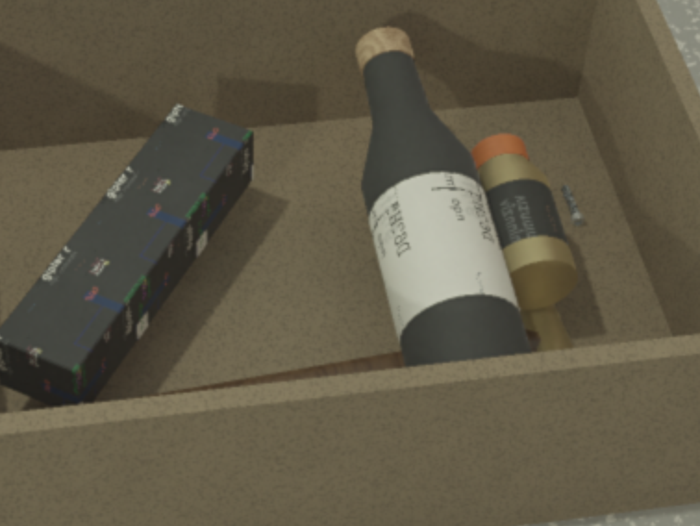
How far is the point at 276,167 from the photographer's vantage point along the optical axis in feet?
3.365

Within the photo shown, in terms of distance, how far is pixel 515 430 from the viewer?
0.814 meters

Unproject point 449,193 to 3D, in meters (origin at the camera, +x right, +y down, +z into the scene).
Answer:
(0.049, -0.034, 0.887)

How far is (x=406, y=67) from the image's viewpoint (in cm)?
95.9

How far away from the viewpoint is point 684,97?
2.980ft

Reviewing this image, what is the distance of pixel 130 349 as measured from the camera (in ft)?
2.939

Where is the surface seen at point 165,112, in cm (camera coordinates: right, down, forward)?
(-10.5, -8.6, 102.5)

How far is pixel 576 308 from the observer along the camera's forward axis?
0.966 metres

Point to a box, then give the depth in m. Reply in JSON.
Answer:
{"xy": [125, 260], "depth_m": 0.888}

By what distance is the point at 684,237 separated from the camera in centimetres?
92.4

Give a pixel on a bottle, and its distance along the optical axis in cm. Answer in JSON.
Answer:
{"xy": [430, 221], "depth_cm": 87.6}

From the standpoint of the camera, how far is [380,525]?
850 mm
